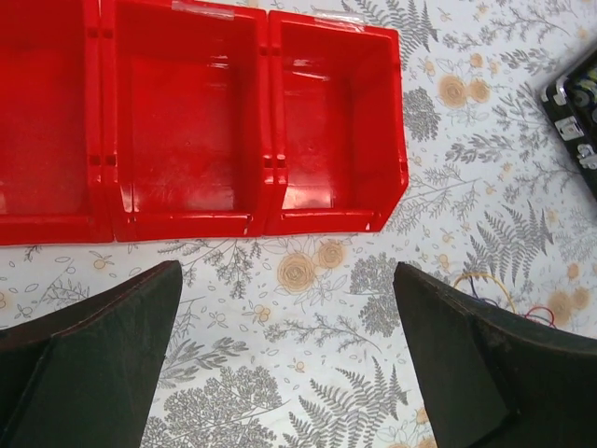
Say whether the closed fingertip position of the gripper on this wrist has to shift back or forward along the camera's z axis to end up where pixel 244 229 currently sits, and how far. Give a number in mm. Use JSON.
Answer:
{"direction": "forward", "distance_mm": 170}

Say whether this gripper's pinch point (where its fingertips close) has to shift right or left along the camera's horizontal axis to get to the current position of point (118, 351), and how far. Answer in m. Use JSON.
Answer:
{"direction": "left", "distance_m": 0.044}

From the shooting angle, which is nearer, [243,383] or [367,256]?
[243,383]

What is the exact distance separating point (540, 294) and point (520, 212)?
0.357 ft

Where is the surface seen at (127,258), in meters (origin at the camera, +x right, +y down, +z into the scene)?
(-0.144, 0.027, 0.321)

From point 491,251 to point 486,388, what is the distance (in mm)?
414

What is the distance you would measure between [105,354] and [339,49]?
0.321m

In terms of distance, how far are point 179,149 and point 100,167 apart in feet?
0.331

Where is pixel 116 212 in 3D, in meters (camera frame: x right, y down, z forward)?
(-0.128, -0.011, 0.267)

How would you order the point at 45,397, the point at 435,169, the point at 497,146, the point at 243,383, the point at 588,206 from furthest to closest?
the point at 588,206 > the point at 497,146 > the point at 435,169 > the point at 243,383 > the point at 45,397

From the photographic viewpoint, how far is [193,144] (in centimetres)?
34.2

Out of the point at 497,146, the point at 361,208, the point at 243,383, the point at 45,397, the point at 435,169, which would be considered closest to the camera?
the point at 45,397

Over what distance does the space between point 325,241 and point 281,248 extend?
4.7 cm

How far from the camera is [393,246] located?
401 millimetres

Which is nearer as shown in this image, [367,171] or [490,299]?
[367,171]

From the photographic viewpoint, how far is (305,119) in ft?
1.234

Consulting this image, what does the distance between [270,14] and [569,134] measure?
415 mm

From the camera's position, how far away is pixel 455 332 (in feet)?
0.312

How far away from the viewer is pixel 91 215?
26.8 centimetres

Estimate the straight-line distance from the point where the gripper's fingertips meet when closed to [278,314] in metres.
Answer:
0.221

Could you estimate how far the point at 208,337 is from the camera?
33.9 centimetres

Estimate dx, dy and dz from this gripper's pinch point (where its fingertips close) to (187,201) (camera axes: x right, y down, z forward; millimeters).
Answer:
(-94, -42, 189)

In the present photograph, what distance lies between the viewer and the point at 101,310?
91 millimetres

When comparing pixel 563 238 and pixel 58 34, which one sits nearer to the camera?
pixel 58 34

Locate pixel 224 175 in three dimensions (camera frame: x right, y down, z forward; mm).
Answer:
(-64, -50, 350)

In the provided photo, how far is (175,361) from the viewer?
1.081 ft

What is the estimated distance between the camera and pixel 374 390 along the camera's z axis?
1.271 feet
